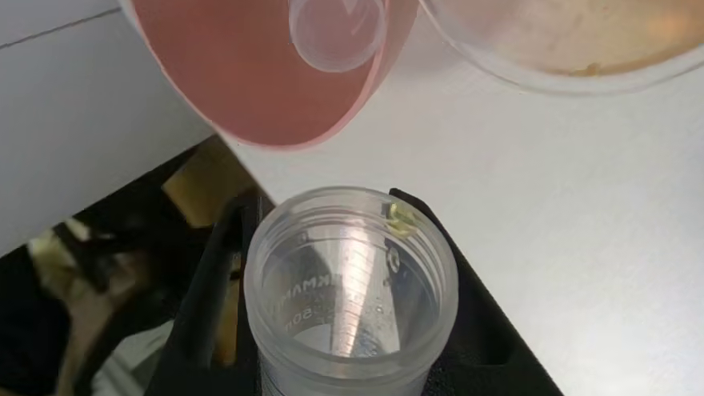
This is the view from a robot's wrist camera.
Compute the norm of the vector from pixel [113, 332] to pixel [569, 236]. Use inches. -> around 39.6 inches
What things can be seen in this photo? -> A clear plastic container between black gripper fingers, a pink container with a clear round item in it, part of a clear round dish, and a white surface.
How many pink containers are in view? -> Just one.
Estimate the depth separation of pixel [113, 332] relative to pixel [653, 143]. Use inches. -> around 31.4 inches
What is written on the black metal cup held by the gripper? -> The cup in the gripper isn't black metal; it is clear, see-through plastic with some white markings on it.
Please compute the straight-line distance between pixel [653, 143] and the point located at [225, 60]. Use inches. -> around 7.9 inches
